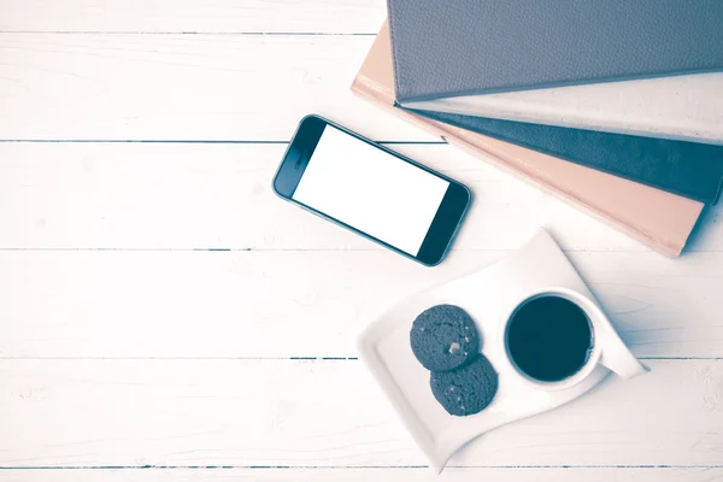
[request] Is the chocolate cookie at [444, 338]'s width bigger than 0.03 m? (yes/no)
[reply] yes
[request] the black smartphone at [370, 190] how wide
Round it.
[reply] 0.07 m
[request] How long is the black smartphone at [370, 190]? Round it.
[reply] 0.14 m
